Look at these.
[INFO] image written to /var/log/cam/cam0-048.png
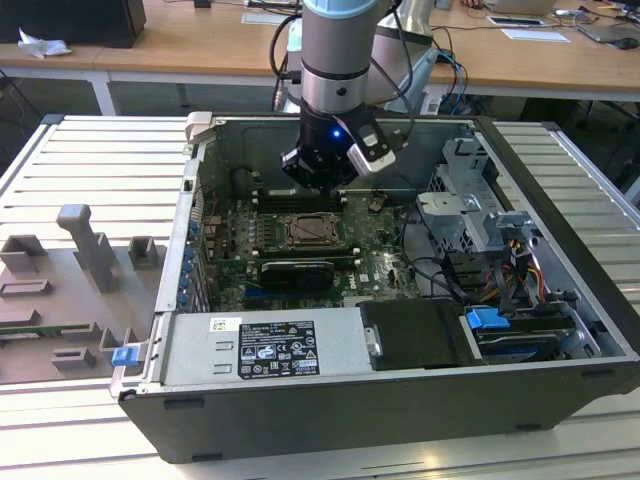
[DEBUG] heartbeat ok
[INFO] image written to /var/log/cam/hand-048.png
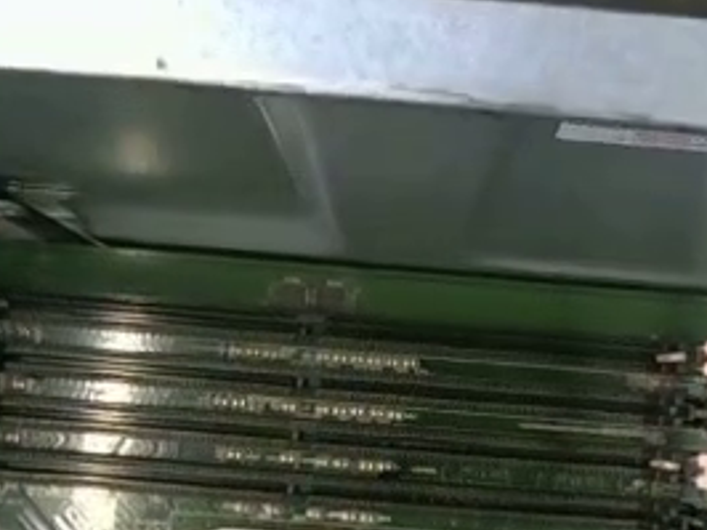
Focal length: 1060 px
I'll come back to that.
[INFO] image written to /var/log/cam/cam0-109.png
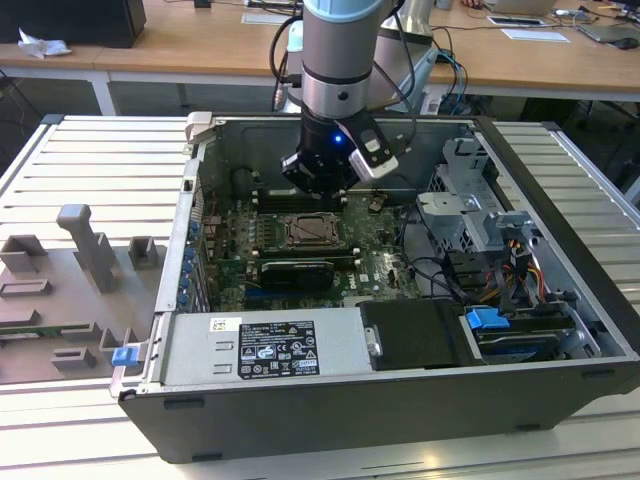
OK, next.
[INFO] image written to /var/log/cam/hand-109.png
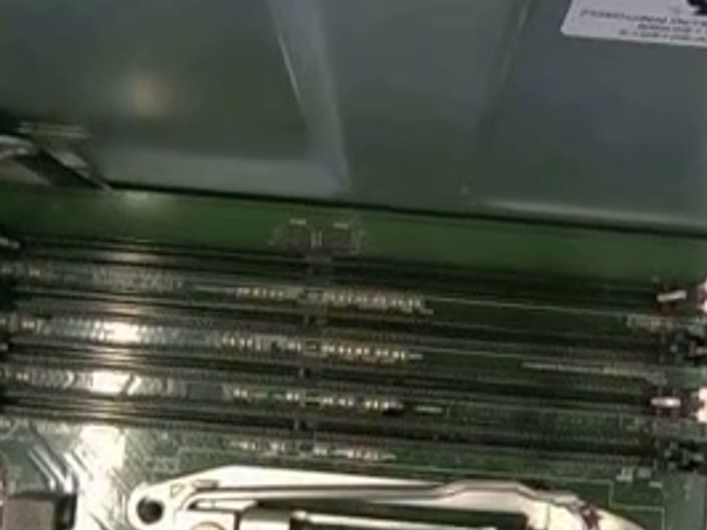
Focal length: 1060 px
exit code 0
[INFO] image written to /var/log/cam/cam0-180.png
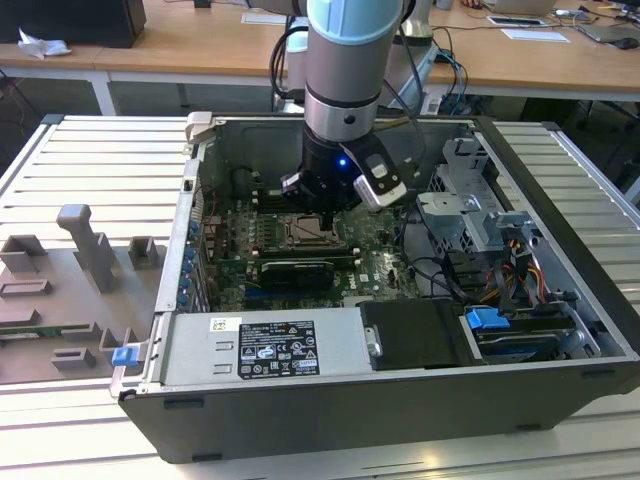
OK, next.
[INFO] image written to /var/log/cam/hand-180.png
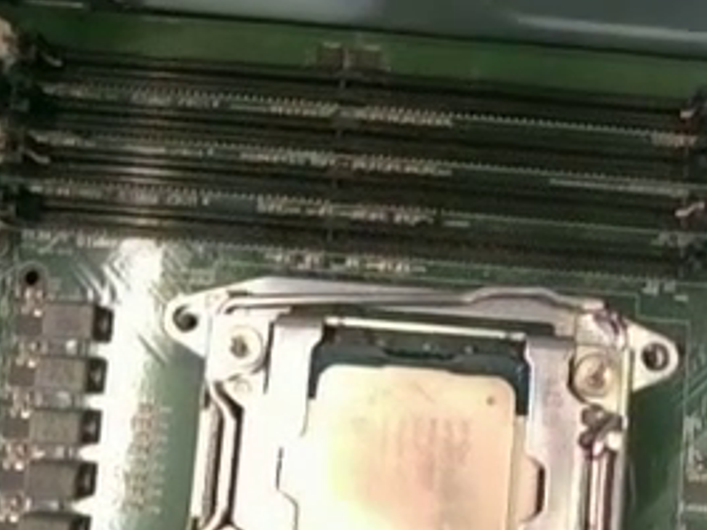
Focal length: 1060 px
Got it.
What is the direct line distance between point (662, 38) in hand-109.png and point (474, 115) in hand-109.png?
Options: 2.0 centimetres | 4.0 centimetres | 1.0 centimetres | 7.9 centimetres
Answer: 4.0 centimetres
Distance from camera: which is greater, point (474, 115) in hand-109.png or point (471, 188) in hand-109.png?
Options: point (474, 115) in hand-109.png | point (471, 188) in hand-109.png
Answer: point (471, 188) in hand-109.png
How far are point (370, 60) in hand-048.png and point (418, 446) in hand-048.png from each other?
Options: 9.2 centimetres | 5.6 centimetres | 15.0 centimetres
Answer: 15.0 centimetres
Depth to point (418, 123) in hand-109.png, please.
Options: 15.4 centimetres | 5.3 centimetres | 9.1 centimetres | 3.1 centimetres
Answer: 15.4 centimetres
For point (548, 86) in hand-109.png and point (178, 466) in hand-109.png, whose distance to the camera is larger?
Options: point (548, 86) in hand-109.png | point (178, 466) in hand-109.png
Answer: point (178, 466) in hand-109.png
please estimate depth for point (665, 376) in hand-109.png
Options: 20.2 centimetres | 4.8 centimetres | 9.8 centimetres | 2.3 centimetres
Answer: 20.2 centimetres
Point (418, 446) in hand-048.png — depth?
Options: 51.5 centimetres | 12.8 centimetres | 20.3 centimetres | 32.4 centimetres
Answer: 20.3 centimetres
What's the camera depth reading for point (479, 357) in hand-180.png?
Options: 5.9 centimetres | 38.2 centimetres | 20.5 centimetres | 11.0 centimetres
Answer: 20.5 centimetres
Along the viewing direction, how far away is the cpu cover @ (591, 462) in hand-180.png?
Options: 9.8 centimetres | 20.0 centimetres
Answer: 20.0 centimetres
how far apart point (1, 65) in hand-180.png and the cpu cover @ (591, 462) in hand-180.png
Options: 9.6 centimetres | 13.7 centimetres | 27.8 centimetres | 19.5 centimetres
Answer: 13.7 centimetres
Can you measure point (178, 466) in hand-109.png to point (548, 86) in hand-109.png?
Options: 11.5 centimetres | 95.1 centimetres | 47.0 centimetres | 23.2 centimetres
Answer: 11.5 centimetres
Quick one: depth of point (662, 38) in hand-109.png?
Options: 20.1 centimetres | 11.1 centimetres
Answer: 11.1 centimetres
